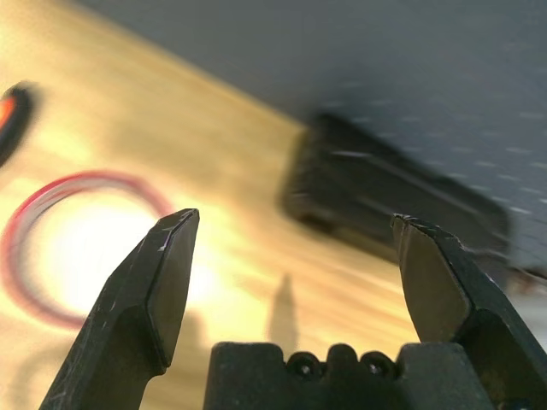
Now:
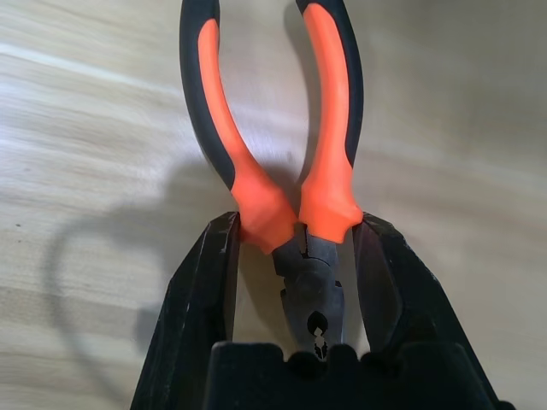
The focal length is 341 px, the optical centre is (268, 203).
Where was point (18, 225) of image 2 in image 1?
out of view
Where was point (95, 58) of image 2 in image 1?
out of view
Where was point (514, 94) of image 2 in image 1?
[162, 145]
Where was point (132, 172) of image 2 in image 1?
out of view
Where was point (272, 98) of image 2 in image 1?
out of view
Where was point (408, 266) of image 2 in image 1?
on the gripper
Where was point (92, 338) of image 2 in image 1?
out of view
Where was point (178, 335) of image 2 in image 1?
on the gripper
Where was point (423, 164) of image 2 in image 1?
[83, 170]
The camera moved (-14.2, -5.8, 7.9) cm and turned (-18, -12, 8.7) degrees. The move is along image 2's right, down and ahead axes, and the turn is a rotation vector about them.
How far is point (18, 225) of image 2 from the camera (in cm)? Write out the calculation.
Match in image 1: out of view, so can't triangulate
Depth by eye ≈ 12.1 cm
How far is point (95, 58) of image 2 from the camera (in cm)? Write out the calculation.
Match in image 1: out of view, so can't triangulate
Depth by eye ≈ 12.5 cm
